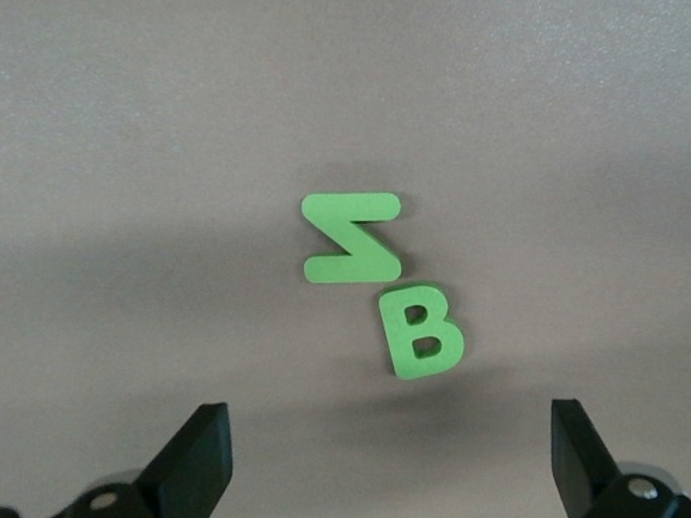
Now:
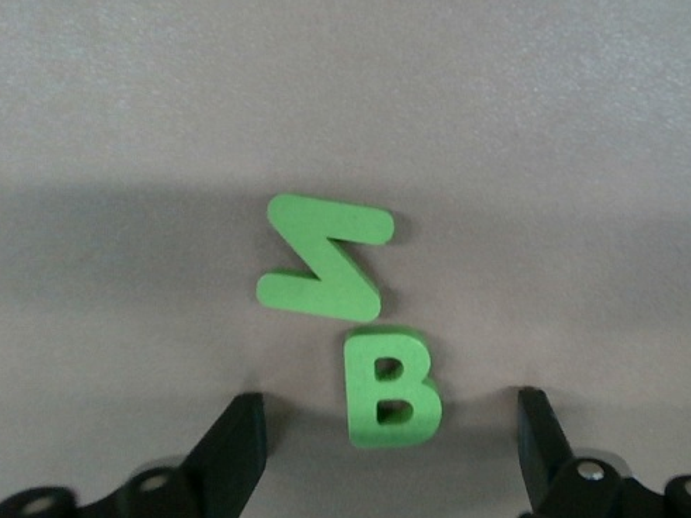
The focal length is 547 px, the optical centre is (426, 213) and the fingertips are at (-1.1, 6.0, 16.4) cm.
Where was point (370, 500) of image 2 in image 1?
[421, 420]
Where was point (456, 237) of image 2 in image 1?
[451, 204]
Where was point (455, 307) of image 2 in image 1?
[460, 258]
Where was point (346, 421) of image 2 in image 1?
[391, 359]
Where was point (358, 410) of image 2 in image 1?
[398, 350]
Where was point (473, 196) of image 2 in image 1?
[457, 169]
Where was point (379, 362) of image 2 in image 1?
[408, 310]
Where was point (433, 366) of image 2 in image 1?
[450, 307]
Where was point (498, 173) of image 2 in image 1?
[474, 148]
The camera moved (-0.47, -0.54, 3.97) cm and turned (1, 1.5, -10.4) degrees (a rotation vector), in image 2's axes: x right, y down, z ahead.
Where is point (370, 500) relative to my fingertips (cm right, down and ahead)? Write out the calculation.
Same point in image 1: (421, 420)
Lens distortion: small
With the camera's turn undone = (421, 420) rotated by (-1, -1.5, 10.4) degrees = (368, 426)
Parallax in y = 426 - 500 = -74 px
Pixels from centre = 426 - 213 = 213 px
Depth = (focal length × move down - pixels from centre × move ahead) / parallax = (547 × (-0.54) - 213 × 3.97) / (-74) = (-295.38 - 845.61) / (-74) = -1140.99 / (-74) = 15.4 cm
Right of the camera = (x - centre x) × depth / focal length = (370 - 426) × 15.4 / 547 = -1.6 cm
Down from the camera = (y - centre y) × depth / focal length = (500 - 213) × 15.4 / 547 = 8.1 cm
From the fingertips = (right, down, depth) - fingertips = (-1.6, 8.1, 15.4) - (-1.1, 6.0, 16.4) = (-0.5, 2.1, -1.0) cm
Between the fingers? no
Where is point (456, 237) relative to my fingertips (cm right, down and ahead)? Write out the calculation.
Same point in image 1: (451, 204)
Lens distortion: small
With the camera's turn undone = (451, 204) rotated by (-1, -1.5, 10.4) degrees = (437, 217)
Parallax in y = 217 - 237 = -20 px
Pixels from centre = 217 - 213 = 4 px
Depth = (focal length × move down - pixels from centre × move ahead) / parallax = (547 × (-0.54) - 4 × 3.97) / (-20) = (-295.38 - 15.88) / (-20) = -311.26 / (-20) = 15.6 cm
Right of the camera = (x - centre x) × depth / focal length = (456 - 426) × 15.6 / 547 = 0.9 cm
Down from the camera = (y - centre y) × depth / focal length = (237 - 213) × 15.6 / 547 = 0.7 cm
From the fingertips = (right, down, depth) - fingertips = (0.9, 0.7, 15.6) - (-1.1, 6.0, 16.4) = (2.0, -5.3, -0.8) cm
Between the fingers? no
